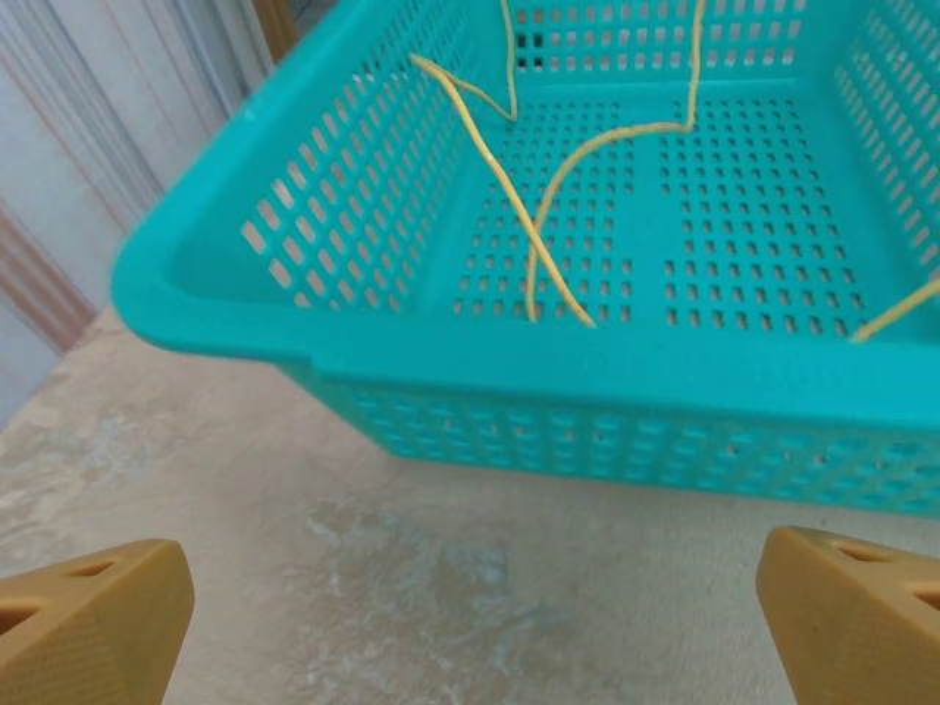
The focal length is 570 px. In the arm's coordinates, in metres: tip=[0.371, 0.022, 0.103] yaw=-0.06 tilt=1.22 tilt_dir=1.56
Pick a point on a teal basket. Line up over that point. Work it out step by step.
Teal basket: at (341, 246)
Going straight down, the gripper lands at: (503, 690)
Gap right in the picture: about -0.050 m
Gap up in the picture: about 0.128 m
Picture right, in the arm's axes = (cos(yaw), sin(yaw)) = (cos(-0.06), sin(-0.06)) = (0.998, -0.060)
Picture up, in the arm's axes = (-sin(yaw), cos(yaw)) = (0.060, 0.998)
Move = gap right * picture right + gap up * picture up = -0.050 * (0.998, -0.060) + 0.128 * (0.060, 0.998) = (-0.042, 0.131) m
New position = tip + move = (0.371, 0.022) + (-0.042, 0.131) = (0.329, 0.153) m
Distance to move = sqrt((-0.042)^2 + 0.131^2) = 0.138 m
Lined up before moving (within 0.02 m)? 0.138 >= 0.02, so no
